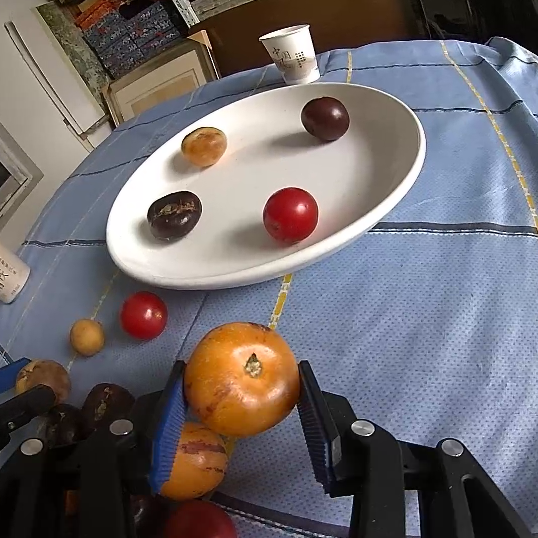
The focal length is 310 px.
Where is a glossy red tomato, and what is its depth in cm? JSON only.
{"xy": [290, 210], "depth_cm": 16.0}
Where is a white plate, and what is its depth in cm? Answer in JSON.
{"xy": [357, 175], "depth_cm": 19.8}
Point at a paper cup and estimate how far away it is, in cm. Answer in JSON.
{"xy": [290, 46], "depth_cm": 31.3}
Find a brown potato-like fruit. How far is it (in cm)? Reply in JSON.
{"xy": [204, 146], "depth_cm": 25.9}
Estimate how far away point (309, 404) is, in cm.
9.1
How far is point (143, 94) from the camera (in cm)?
121.3
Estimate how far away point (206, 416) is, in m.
0.101
